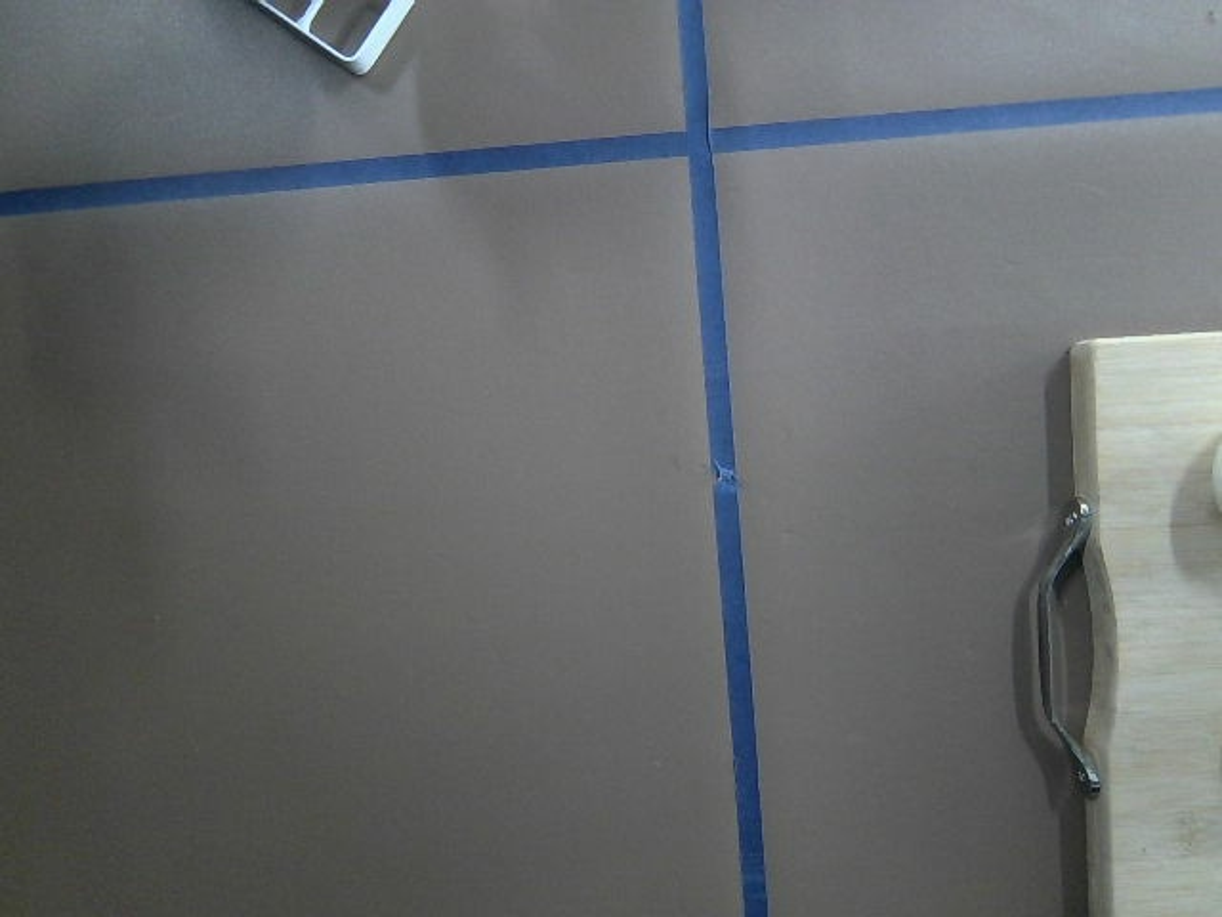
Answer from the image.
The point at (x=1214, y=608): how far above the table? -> 1.7cm
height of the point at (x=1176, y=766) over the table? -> 1.7cm
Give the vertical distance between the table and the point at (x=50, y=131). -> 0.0cm
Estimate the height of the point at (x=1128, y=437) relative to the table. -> 1.6cm
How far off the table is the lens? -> 36.0cm
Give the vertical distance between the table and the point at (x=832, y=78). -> 0.0cm
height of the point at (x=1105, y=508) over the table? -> 1.6cm
